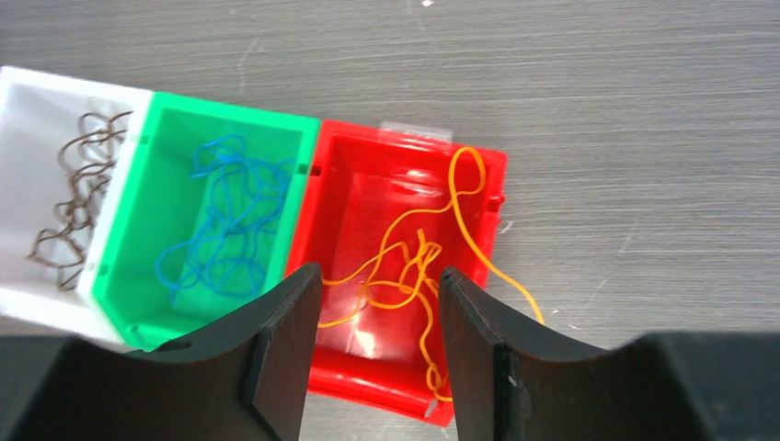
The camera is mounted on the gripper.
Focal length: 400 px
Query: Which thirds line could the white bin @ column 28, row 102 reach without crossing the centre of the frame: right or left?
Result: left
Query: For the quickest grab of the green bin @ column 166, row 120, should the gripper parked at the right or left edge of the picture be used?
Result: left
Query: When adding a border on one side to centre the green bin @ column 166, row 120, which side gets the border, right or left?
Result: left
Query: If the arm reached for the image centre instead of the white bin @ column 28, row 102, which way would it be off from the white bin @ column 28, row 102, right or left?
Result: right
